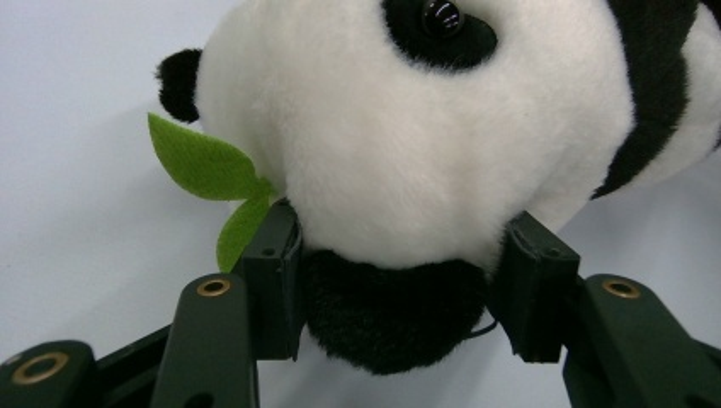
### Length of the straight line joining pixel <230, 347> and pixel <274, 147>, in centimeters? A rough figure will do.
5 centimeters

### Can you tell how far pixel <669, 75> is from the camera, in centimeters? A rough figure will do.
11 centimeters

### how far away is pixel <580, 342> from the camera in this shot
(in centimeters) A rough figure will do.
7 centimeters

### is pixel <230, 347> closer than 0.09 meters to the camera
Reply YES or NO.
YES

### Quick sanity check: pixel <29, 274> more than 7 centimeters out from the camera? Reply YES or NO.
YES

